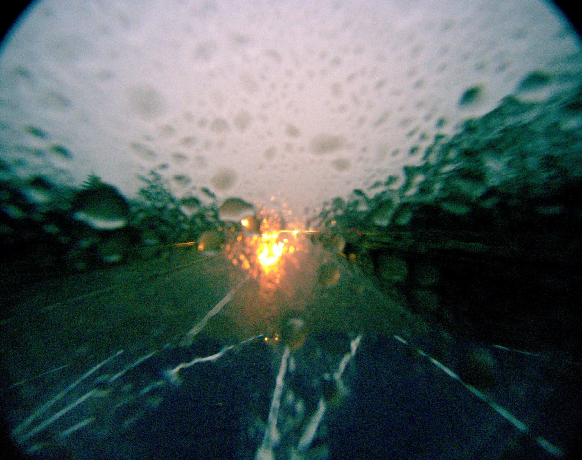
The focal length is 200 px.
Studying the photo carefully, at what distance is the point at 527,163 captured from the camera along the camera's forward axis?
33.9 m

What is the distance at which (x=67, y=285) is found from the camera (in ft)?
23.2

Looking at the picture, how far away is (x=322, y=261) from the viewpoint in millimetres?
10361

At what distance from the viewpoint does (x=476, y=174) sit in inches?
1361

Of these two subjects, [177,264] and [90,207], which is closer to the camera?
[177,264]

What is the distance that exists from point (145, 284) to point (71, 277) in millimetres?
4455

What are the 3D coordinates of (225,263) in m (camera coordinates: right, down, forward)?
(-3.60, 1.69, 11.04)

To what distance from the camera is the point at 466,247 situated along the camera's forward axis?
4.65 m

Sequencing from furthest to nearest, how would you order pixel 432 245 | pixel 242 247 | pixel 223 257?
pixel 242 247 → pixel 223 257 → pixel 432 245

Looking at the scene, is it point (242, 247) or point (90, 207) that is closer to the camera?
point (242, 247)

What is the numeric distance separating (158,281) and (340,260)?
8.05m

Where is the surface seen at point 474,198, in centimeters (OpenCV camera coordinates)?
(3285, -612, 3682)

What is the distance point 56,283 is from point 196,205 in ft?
186

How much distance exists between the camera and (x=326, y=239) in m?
26.8

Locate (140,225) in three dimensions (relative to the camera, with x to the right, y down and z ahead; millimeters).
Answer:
(-24532, -1121, 33121)

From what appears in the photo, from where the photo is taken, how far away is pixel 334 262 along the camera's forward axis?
10031mm

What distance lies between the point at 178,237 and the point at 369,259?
25.1 metres

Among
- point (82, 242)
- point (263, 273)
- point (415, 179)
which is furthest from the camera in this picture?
point (415, 179)

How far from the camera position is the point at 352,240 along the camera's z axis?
14810 mm

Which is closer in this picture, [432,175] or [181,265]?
[181,265]

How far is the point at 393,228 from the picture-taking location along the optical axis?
2479 inches

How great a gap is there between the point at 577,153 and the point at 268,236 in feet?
114

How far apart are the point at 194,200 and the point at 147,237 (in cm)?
2631
